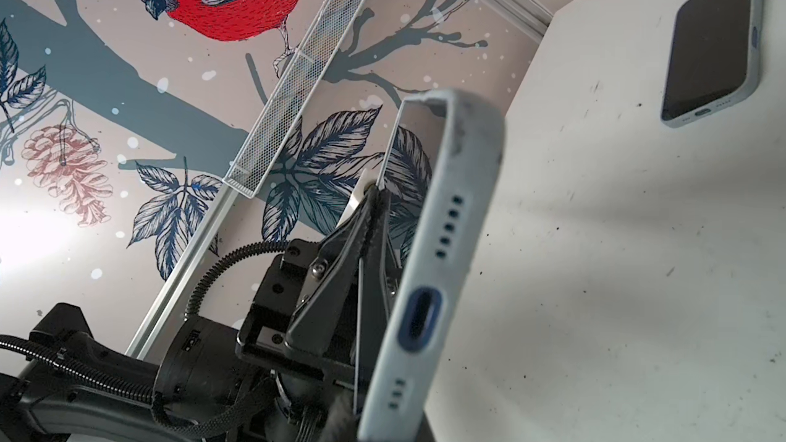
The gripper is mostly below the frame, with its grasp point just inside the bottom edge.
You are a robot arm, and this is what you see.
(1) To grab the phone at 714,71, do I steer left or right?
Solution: Right
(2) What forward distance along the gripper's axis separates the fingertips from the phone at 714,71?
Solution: Around 28.6 cm
